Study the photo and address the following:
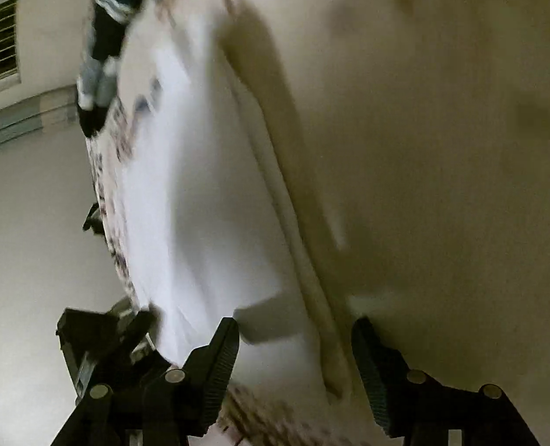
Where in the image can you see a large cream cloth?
(471, 155)

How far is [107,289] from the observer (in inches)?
70.30

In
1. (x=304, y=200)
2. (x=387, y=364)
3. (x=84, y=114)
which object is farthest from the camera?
(x=84, y=114)

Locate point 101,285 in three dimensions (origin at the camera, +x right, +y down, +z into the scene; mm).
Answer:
(-1379, 443, 1753)

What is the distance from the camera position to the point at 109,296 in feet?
5.862

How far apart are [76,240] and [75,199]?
0.315 metres

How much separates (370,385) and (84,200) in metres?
2.243

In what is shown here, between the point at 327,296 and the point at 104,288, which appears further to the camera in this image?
the point at 104,288

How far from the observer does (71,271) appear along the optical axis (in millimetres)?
1591

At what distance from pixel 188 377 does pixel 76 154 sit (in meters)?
2.347

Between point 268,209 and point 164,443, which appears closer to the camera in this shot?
point 164,443

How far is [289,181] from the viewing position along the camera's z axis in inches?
4.36

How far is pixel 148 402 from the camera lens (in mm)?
58

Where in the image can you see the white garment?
(200, 203)

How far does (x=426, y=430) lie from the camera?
0.045m

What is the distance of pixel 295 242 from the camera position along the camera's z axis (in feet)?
0.381

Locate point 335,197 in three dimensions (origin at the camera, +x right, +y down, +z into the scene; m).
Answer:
(0.022, -0.010, 0.096)

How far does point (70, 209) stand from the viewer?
5.319 ft
